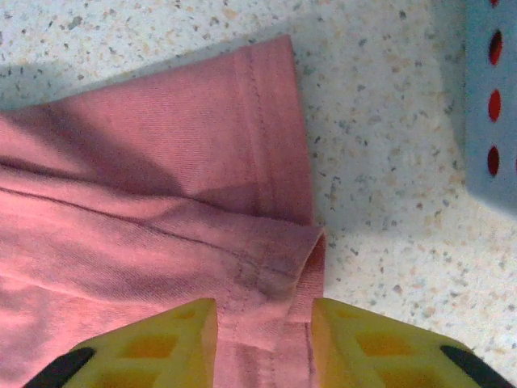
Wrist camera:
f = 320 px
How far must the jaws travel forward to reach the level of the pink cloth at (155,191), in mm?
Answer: Approx. 42 mm.
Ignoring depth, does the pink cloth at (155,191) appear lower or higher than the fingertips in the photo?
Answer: Higher.
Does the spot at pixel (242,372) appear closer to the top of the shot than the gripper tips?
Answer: No.
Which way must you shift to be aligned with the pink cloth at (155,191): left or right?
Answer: Left.
